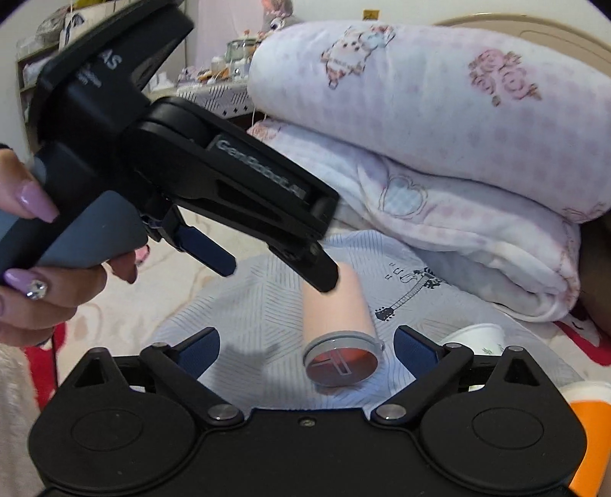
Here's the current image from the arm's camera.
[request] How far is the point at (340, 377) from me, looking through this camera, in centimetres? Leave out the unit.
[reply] 22.3
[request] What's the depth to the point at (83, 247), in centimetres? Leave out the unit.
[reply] 8.9
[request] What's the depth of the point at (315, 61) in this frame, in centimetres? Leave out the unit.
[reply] 33.9
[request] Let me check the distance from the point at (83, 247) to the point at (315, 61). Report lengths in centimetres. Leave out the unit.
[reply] 39.8
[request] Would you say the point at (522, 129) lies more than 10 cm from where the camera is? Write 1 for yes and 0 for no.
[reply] 1
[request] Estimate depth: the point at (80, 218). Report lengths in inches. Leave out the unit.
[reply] 3.3
